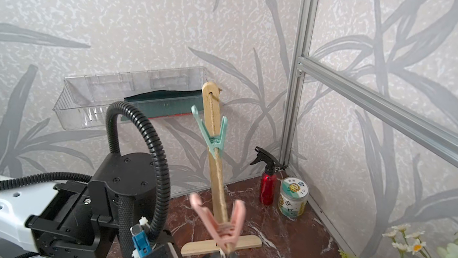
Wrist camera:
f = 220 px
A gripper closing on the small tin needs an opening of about 75 millimeters.
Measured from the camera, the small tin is 675 millimeters away.
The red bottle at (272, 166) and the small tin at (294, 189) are 96 millimeters apart.
